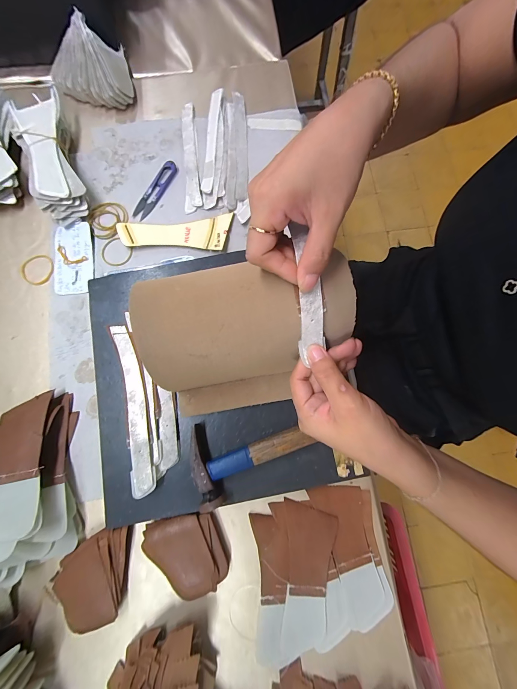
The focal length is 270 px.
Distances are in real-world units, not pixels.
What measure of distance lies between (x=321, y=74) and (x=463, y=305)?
150.8 centimetres

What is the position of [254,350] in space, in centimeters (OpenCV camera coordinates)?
(-0.3, 0.5, 23.6)

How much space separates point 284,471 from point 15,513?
11.03 inches

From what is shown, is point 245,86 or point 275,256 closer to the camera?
point 275,256

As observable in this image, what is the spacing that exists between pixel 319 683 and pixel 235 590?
12.7 cm

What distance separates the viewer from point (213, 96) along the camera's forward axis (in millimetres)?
423

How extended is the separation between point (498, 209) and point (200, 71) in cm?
51.7

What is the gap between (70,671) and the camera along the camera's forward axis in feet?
0.952

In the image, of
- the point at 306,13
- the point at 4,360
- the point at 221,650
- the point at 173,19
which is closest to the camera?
the point at 221,650

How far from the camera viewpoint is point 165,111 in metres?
0.426

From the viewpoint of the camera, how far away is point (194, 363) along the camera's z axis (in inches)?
9.06

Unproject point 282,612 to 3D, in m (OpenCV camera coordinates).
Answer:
(0.026, 0.297, 0.298)

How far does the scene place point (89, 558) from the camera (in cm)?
29.2

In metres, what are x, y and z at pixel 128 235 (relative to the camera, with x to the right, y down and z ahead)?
(-0.182, -0.153, 0.377)

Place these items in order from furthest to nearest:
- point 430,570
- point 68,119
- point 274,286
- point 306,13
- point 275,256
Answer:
point 430,570
point 306,13
point 68,119
point 274,286
point 275,256

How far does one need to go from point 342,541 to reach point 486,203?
14.49 inches

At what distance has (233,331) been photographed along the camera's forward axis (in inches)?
8.71

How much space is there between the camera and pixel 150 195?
0.394m

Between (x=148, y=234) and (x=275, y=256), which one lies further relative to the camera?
(x=148, y=234)

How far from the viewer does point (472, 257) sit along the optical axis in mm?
230

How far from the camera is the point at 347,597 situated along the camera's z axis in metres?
0.300

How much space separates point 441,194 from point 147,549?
1.595m
